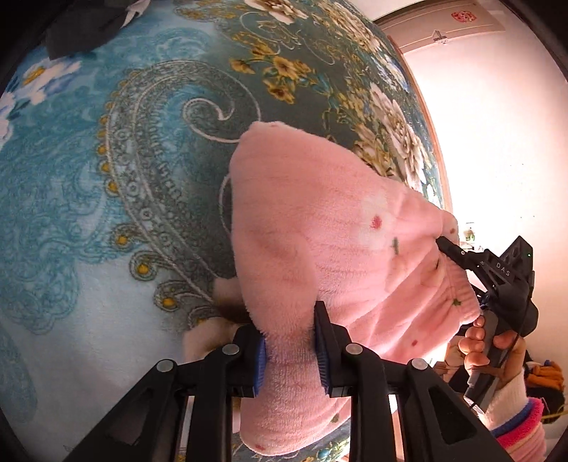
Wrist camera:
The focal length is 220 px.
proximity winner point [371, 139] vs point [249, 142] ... Point [249, 142]
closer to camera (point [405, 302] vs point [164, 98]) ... Point [164, 98]
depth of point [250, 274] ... 10.6 centimetres
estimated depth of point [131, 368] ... 10.9 centimetres
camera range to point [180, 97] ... 13.9 centimetres
